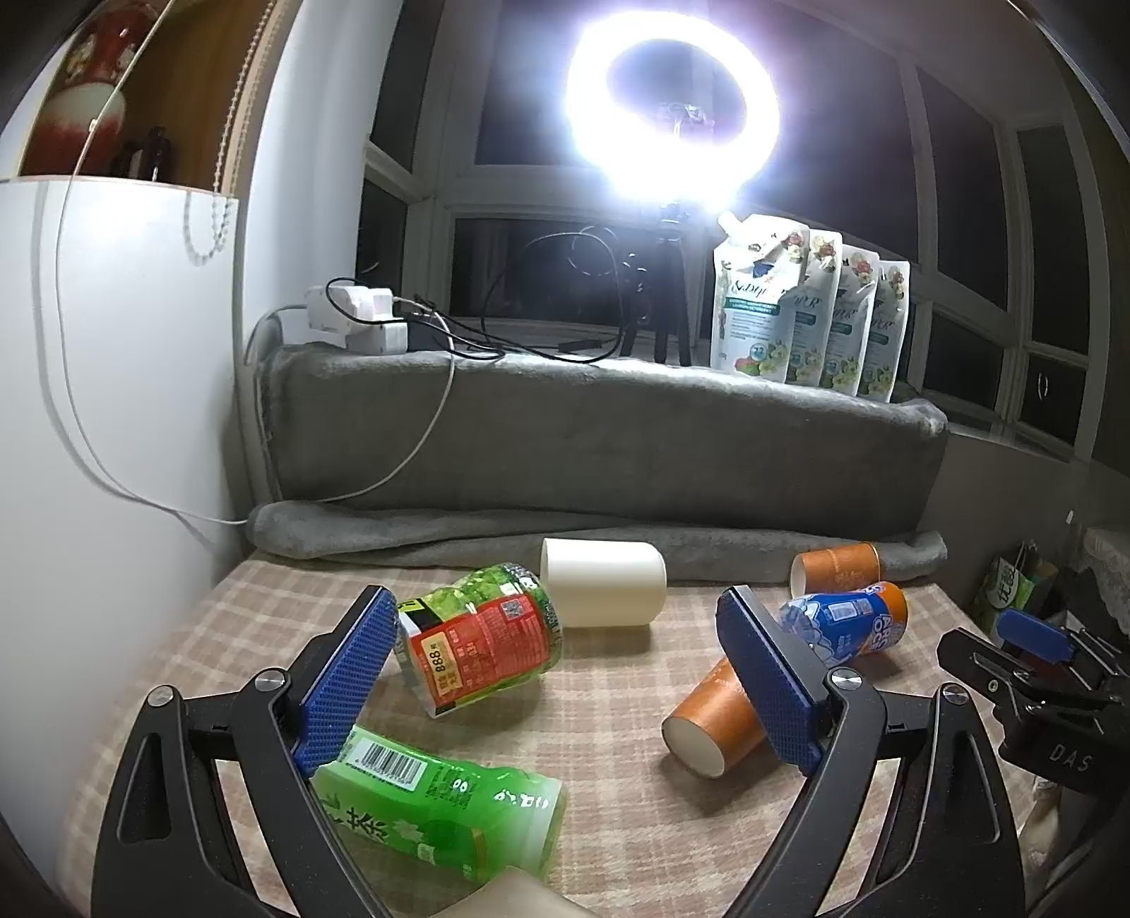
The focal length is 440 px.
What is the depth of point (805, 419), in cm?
40.5
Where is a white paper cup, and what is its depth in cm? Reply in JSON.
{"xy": [598, 585], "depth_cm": 32.3}
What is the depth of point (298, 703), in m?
0.06
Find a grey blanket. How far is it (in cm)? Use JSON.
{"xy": [292, 527], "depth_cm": 38.4}
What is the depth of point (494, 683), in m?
0.24
